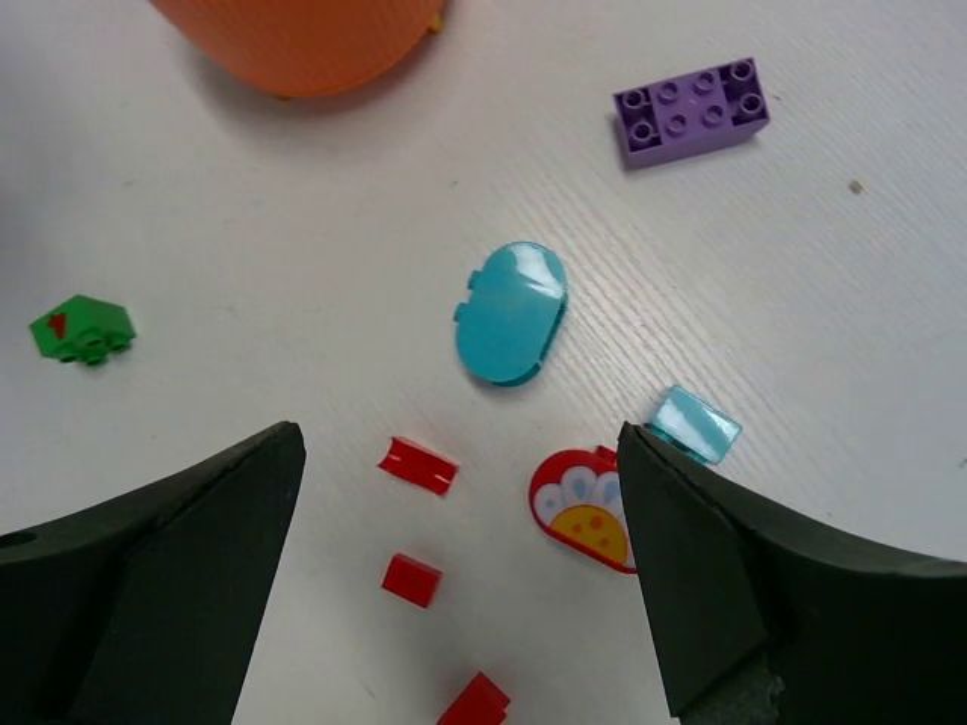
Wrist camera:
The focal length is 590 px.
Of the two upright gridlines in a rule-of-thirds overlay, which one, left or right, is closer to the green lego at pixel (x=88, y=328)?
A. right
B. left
B. left
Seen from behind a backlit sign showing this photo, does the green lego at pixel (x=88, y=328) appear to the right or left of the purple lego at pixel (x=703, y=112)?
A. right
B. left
A. right
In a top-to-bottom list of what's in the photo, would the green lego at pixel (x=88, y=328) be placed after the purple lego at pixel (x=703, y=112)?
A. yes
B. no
A. yes
